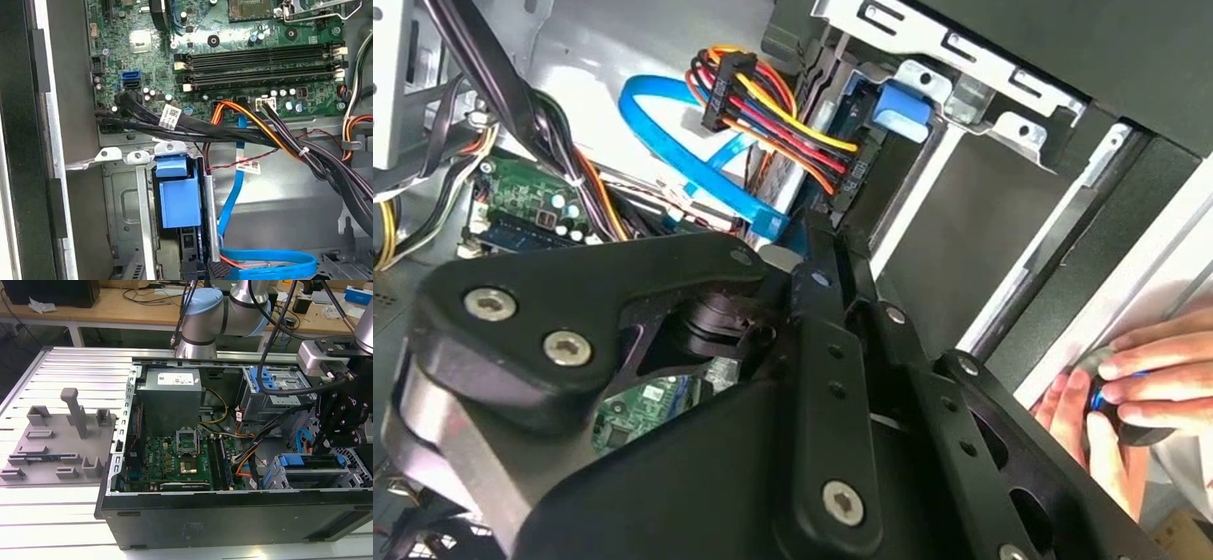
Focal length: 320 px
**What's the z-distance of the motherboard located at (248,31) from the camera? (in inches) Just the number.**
12.3

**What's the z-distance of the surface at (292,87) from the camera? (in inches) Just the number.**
12.2

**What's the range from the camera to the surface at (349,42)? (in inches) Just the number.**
12.6

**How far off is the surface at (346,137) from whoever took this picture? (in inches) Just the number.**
11.7

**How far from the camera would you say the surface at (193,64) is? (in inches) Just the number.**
11.9

